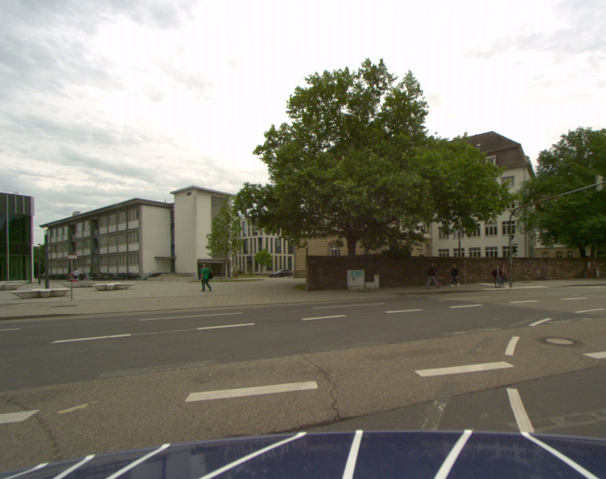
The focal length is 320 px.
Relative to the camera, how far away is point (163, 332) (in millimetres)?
9592

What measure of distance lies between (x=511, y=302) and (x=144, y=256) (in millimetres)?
48771

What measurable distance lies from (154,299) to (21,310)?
16.3ft

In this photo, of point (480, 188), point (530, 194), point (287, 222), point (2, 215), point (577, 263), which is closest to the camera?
point (480, 188)

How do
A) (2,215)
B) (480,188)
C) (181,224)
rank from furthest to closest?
1. (181,224)
2. (2,215)
3. (480,188)

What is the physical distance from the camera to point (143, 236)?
5021 centimetres

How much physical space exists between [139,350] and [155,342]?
1.01 m

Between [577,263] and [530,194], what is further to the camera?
[530,194]

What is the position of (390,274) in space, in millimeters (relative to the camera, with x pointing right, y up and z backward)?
(6513, -2563, -22840)

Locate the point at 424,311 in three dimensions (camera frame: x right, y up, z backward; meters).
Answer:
(4.19, -2.44, -10.29)

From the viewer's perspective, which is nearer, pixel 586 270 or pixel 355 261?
pixel 355 261

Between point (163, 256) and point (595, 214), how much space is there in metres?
53.0

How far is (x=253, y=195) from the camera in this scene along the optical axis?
23890 millimetres

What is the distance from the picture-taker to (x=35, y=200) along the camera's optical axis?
44.1 meters

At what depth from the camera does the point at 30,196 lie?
43689 millimetres

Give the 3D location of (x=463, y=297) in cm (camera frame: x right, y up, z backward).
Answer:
(804, -285, -1474)

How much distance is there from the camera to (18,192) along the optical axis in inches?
1725

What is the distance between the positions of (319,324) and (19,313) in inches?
529

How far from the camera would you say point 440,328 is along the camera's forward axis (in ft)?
23.9

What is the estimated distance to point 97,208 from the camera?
58370 mm

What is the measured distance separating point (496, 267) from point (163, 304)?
850 inches

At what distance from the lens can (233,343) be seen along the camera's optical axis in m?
7.46
